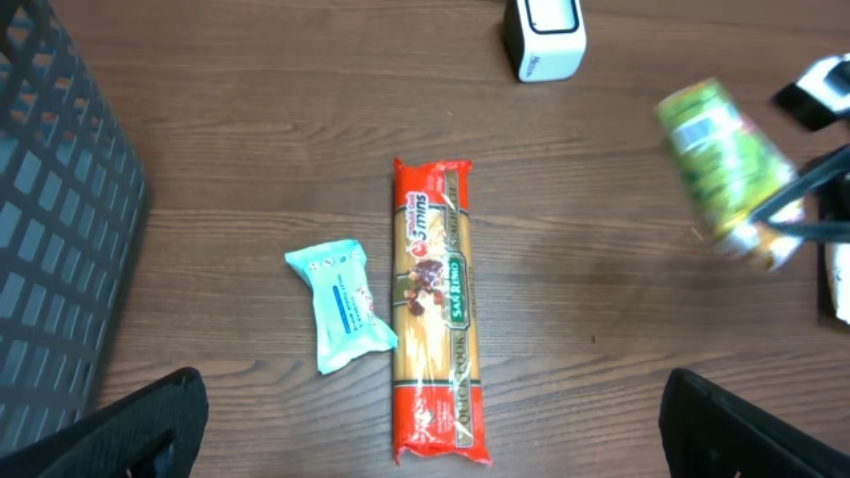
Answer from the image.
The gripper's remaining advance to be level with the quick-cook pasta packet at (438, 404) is 21.2 cm.
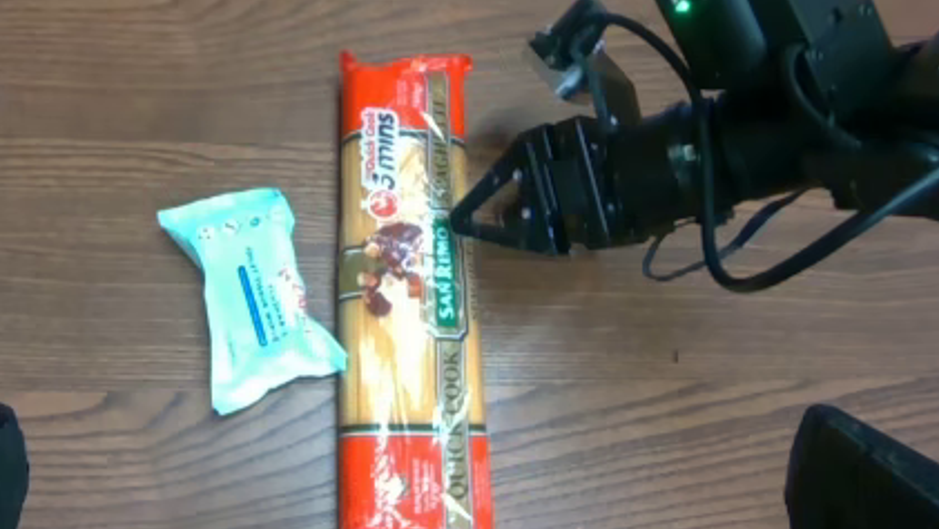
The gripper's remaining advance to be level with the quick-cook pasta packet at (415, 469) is 21.0 cm.
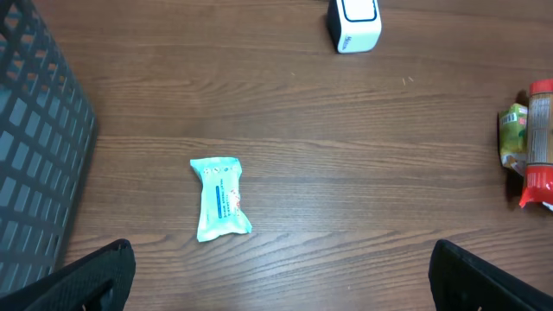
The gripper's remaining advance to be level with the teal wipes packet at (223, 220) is 24.6 cm.
